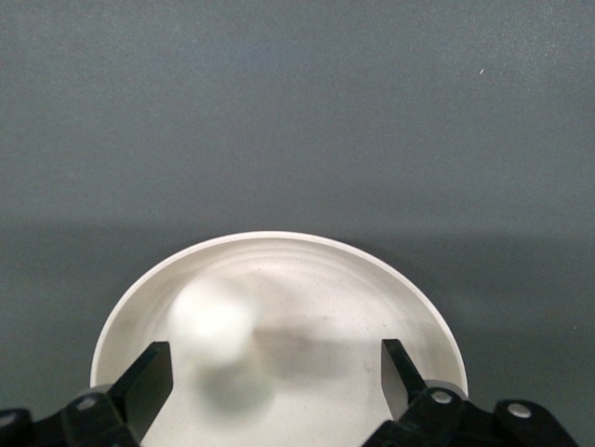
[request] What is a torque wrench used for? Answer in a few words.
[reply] Tightening bolts to a set torque
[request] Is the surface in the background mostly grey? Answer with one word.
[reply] Yes
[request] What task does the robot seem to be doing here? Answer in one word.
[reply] Placing
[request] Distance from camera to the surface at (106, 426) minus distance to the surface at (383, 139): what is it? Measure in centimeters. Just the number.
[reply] -9.3
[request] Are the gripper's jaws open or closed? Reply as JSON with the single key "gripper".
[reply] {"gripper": "open"}
